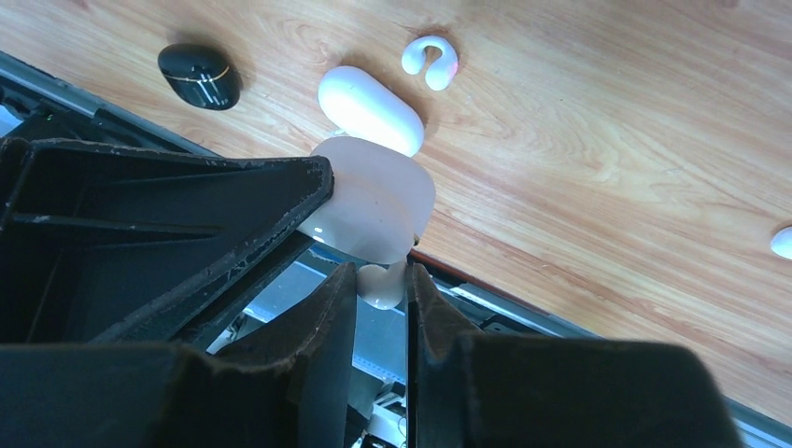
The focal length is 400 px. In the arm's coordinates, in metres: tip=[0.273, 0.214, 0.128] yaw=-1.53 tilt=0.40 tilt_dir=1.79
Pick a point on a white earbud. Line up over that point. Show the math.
White earbud: pixel (441, 70)
Going straight down, the gripper lands at: (464, 91)
Error right in the image: about -0.010 m
Error up in the image: about 0.017 m
Image right, in the arm's axes = (cos(yaw), sin(yaw)) = (cos(-1.53), sin(-1.53)) = (0.041, -0.999)
Image up, in the arm's axes = (-sin(yaw), cos(yaw)) = (0.999, 0.041)
Move = error right * image right + error up * image up = -0.010 * (0.041, -0.999) + 0.017 * (0.999, 0.041) = (0.017, 0.011) m
Target = tip + move = (0.273, 0.214) + (0.017, 0.011) = (0.290, 0.225) m
Length of the move = sqrt(0.017^2 + 0.011^2) = 0.02025 m
Lined up before moving (within 0.02 m)? 0.02025 >= 0.02, so no
